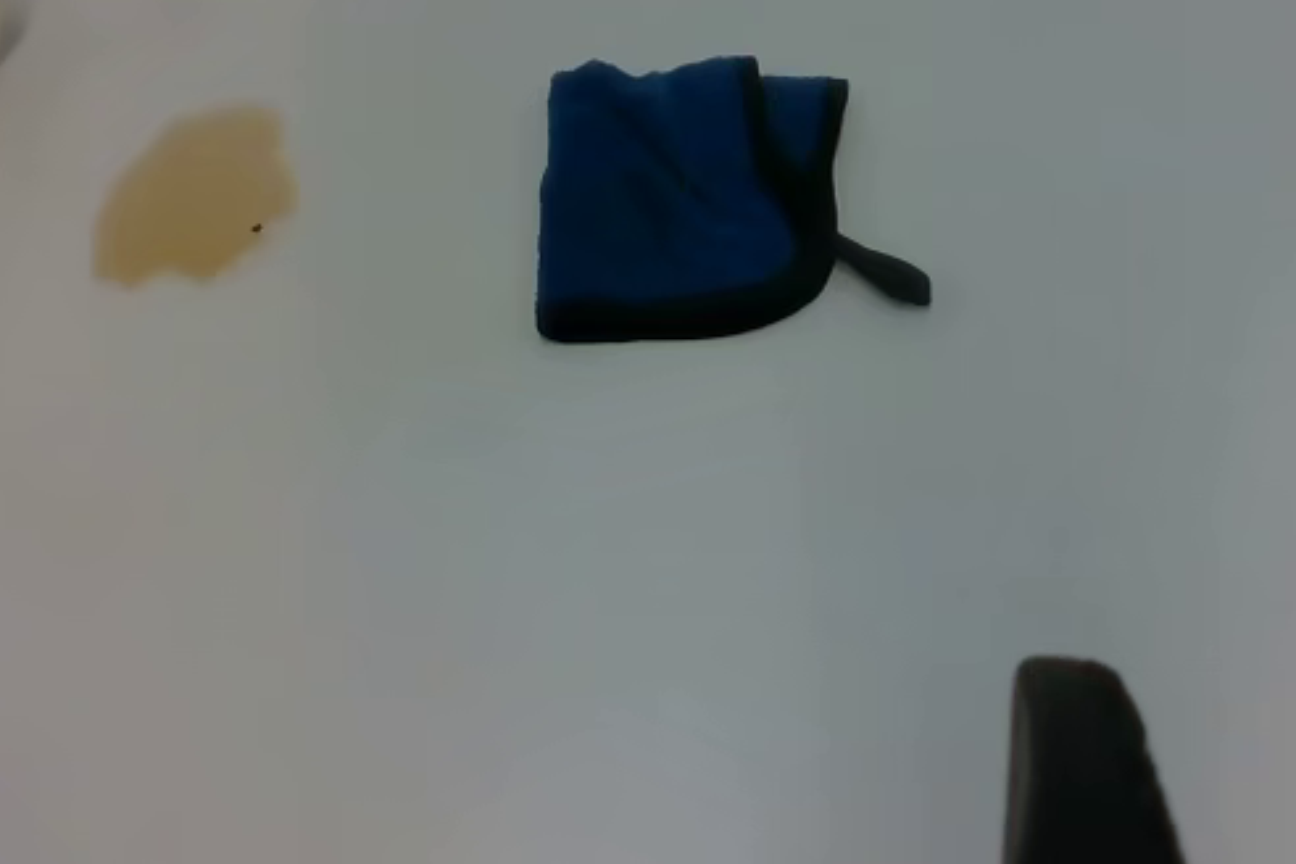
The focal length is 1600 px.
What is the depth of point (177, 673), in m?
0.49
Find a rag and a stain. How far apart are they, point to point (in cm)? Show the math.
Rag: at (686, 201), depth ≈ 57.8 cm
Stain: at (193, 196), depth ≈ 59.9 cm
Gap across the image ≈ 18.4 cm
Depth gap = 59.9 - 57.8 = 2.1 cm
Distance = √(gap across the image² + depth gap²) = √(18.4² + 2.1²) = 18.5 cm
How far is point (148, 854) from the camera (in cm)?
46.2
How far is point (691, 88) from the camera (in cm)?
60.5
